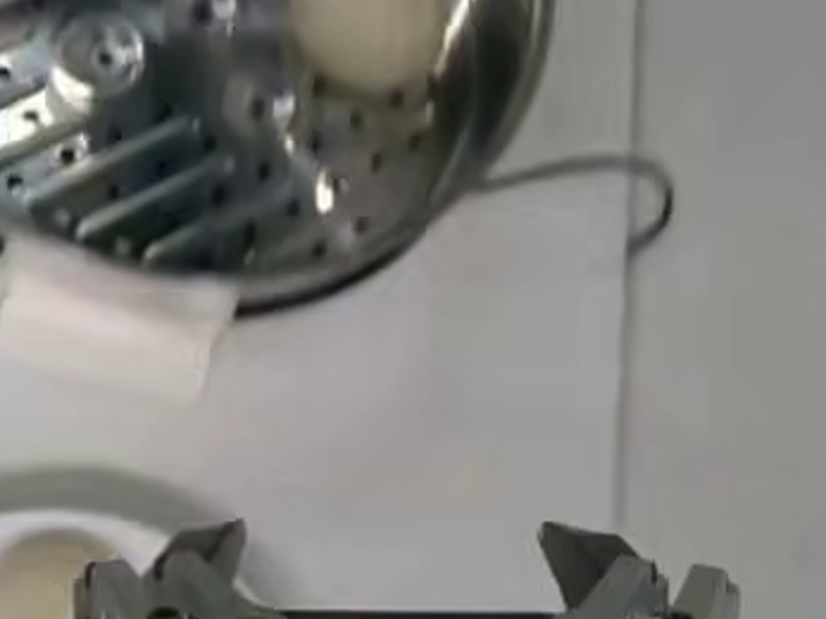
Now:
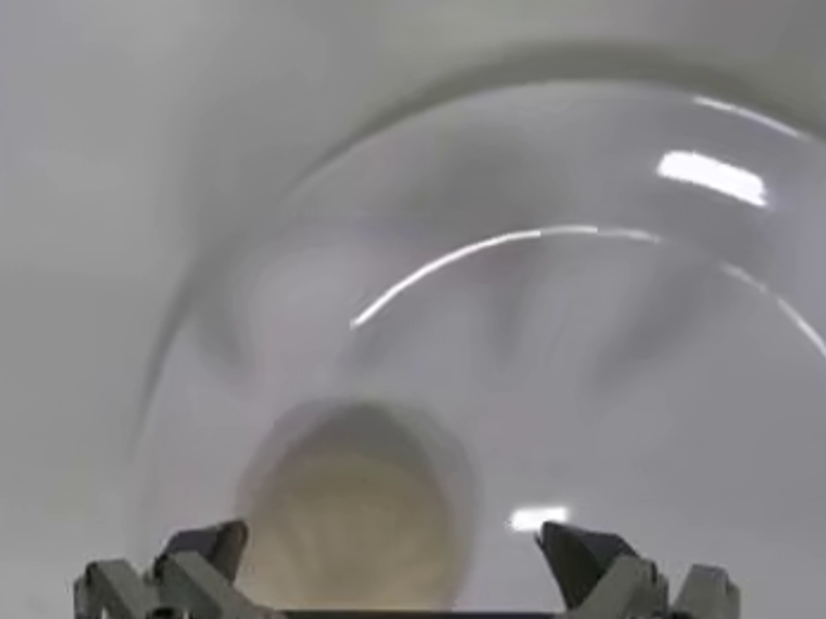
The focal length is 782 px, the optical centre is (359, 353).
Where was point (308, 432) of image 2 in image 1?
out of view
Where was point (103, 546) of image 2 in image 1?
out of view
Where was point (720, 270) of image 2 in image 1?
hidden
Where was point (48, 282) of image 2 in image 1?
out of view
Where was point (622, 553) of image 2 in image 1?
on the gripper
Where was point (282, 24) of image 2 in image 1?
out of view
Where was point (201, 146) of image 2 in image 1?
out of view
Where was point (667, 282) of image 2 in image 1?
hidden
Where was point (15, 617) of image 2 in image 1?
out of view
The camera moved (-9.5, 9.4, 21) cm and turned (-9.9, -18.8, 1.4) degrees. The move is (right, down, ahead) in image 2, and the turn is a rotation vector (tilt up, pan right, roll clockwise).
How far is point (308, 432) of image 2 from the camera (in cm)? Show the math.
Match in image 1: out of view, so can't triangulate
Depth by eye ≈ 28.5 cm
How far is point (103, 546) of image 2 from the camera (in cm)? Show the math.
Match in image 1: out of view, so can't triangulate
Depth by eye ≈ 30.1 cm
